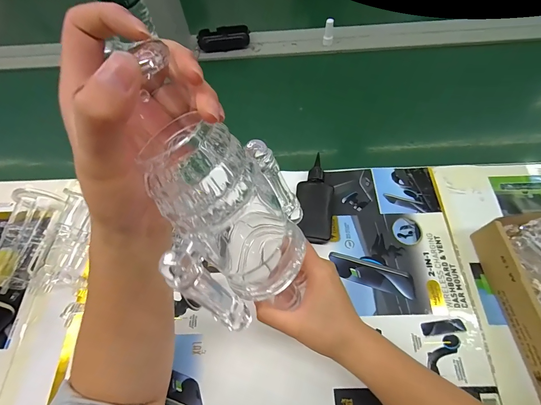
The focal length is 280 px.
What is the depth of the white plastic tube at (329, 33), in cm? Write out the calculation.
Endpoints: (331, 17), (326, 46)
Actual size ≈ 6.0 cm
Size in the image = sqrt((331 - 326)^2 + (46 - 17)^2) = 29 px
Distance = focal length * actual size / size in the image = 280 * 6.0 / 29 = 57.9 cm
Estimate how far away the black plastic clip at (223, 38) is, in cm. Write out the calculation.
Endpoints: (197, 41), (249, 36)
Actual size ≈ 11.5 cm
Size in the image = sqrt((249 - 197)^2 + (41 - 36)^2) = 52 px
Distance = focal length * actual size / size in the image = 280 * 11.5 / 52 = 61.9 cm
